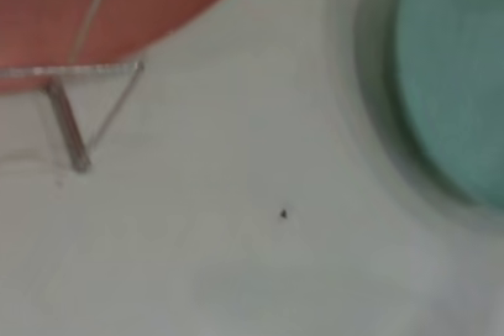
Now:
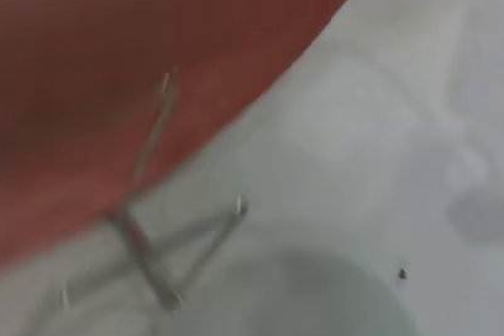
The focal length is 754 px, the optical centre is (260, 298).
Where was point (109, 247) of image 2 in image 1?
[41, 107]
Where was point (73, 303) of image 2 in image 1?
out of view
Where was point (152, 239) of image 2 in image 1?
[79, 113]
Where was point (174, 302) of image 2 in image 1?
[84, 168]
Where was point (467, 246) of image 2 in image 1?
[345, 210]
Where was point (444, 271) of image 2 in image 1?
[319, 222]
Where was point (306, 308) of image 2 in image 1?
[195, 212]
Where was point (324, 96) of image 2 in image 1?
[258, 53]
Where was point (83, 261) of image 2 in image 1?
[16, 110]
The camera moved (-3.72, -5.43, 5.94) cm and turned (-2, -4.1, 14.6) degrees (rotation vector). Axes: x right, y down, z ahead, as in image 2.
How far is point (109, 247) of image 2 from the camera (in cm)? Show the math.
Match in image 1: (41, 107)
Lens distortion: small
Without the rotation = (41, 107) rotated by (2, 4.1, -14.6) degrees = (53, 137)
Disparity in y = 137 - 247 = -110 px
Pixels from centre = 137 - 298 = -161 px
Depth = (focal length · move down - pixels from centre · move ahead) / disparity = (754 · (-5.43) - (-161) · 5.94) / (-110) = (-4094.22 - (-956.34)) / (-110) = -3137.88 / (-110) = 28.5 cm
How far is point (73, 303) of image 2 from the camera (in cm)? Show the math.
Match in image 1: out of view, so can't triangulate
Depth ≈ 27.8 cm
